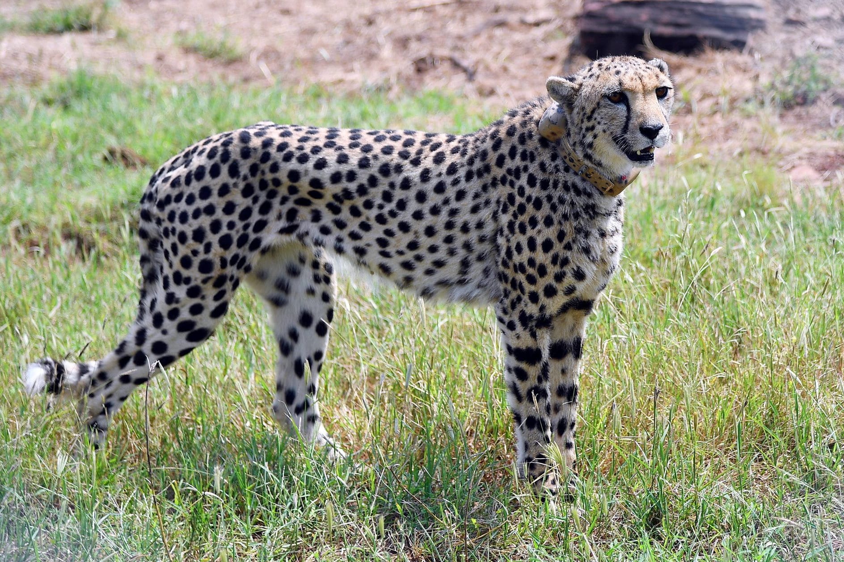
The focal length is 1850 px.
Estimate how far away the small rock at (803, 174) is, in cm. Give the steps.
Opposite edges: (788, 174), (821, 177)
Real size ≈ 22.3 cm
Apparent size = √((821 − 788)² + (177 − 174)²) = 33 px
Depth = focal length × real size ÷ apparent size = 1850 × 22.3 ÷ 33 = 1250.2 cm
